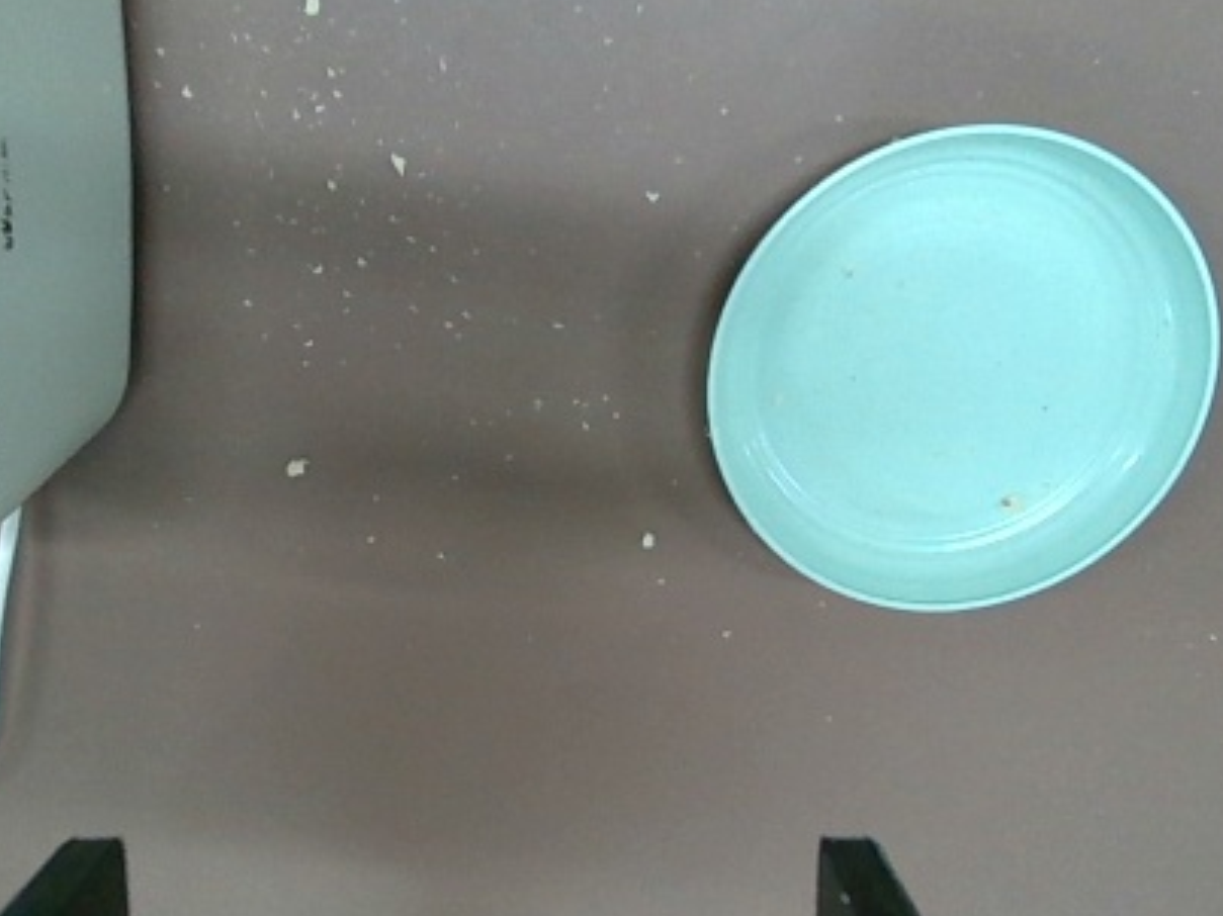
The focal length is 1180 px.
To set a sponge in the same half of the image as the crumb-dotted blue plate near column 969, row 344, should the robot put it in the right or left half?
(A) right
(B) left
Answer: (A)
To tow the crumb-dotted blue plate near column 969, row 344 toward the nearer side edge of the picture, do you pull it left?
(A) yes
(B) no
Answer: (B)
